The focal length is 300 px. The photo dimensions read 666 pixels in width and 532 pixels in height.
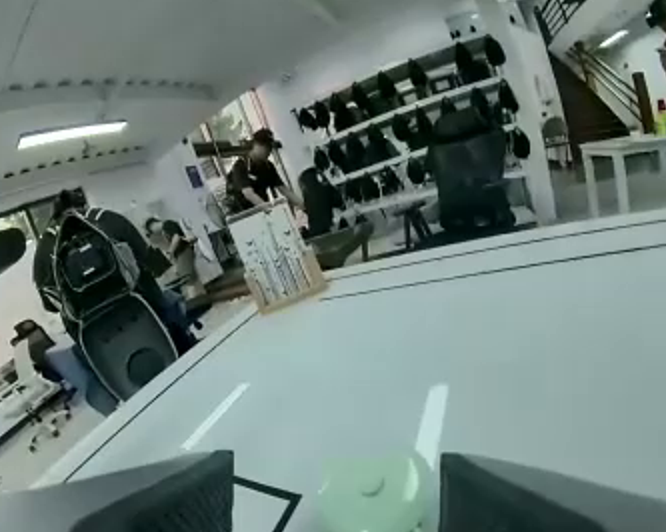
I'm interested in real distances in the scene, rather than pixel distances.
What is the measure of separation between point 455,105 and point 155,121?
3.83 metres

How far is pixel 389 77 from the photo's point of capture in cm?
259.7

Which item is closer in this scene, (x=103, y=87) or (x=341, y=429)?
(x=341, y=429)

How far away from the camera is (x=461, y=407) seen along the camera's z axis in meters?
0.15

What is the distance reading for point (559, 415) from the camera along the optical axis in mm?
114

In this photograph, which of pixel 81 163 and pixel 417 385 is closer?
pixel 417 385

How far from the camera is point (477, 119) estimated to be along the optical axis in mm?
1555

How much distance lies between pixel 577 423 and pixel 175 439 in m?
0.27

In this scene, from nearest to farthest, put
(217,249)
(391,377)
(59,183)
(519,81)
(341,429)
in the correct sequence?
1. (341,429)
2. (391,377)
3. (519,81)
4. (59,183)
5. (217,249)

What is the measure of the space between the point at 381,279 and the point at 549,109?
508.8cm

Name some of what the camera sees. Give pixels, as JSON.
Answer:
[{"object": "tape measure", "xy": [375, 505]}]

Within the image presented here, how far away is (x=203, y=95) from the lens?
3.65m

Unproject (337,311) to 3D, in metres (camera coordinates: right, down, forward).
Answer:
(0.005, 0.050, 0.332)

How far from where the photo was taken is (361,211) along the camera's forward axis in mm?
3145

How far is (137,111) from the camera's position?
3.24m

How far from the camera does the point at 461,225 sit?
1.91m

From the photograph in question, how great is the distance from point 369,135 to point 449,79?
0.90m

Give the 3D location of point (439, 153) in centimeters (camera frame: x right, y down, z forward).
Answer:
(66.0, -71.9, 181.5)
